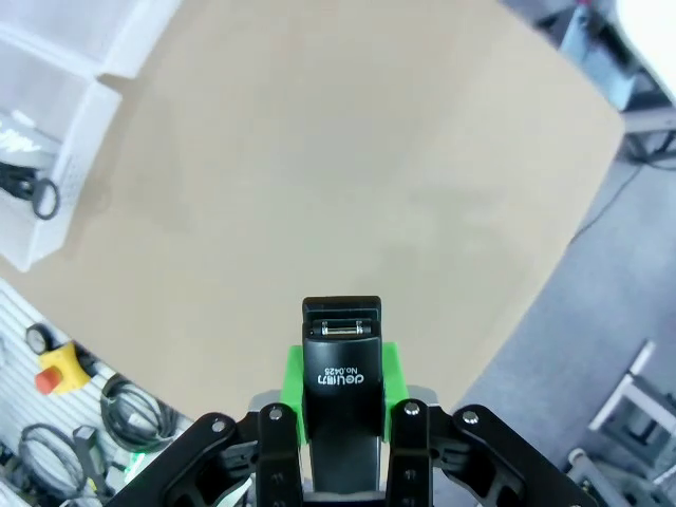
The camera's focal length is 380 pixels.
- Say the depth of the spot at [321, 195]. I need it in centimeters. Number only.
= 36.9
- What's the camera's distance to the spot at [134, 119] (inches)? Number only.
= 13.6
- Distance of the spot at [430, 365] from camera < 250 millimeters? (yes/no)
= no
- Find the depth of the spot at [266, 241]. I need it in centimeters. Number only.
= 37.8
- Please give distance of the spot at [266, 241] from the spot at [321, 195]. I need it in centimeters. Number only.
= 7.1
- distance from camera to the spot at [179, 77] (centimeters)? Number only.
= 33.8
